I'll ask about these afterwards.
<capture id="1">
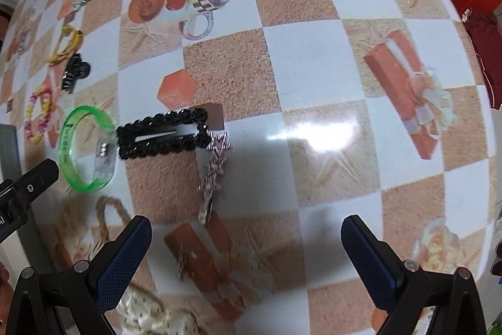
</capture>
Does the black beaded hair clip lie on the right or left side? left
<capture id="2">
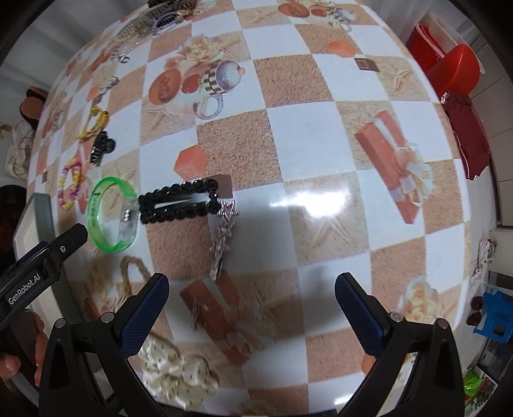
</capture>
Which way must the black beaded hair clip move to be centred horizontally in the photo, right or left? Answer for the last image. right
